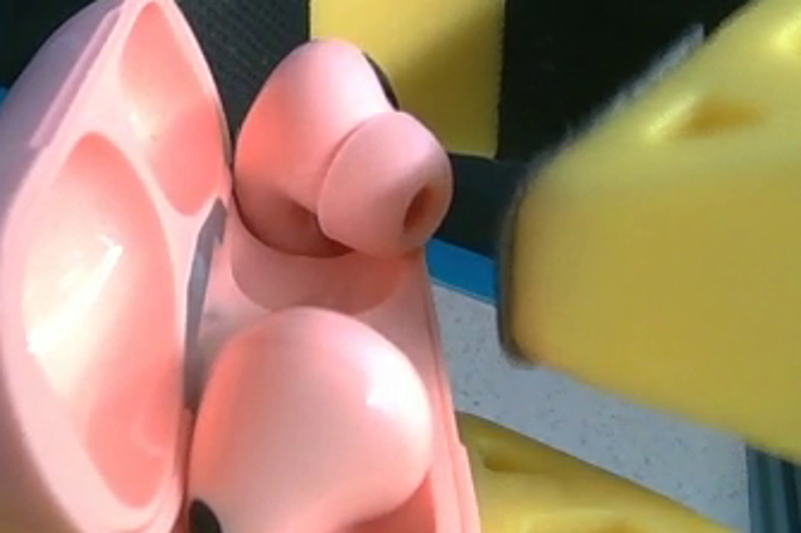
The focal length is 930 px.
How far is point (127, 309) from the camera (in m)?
0.061
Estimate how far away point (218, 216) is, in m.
0.083
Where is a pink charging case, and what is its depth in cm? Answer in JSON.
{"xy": [58, 299], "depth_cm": 5.4}
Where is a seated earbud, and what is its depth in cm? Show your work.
Pixel: (314, 424)
Edges: (191, 439), (419, 485)
Span in pixels = √((419 - 191)² + (485 - 439)²) = 233 px
Actual span ≈ 1.4 cm
Depth = focal length · actual span / span in pixels = 930 · 1.4 / 233 = 5.6 cm
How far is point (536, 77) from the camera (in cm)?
14.9
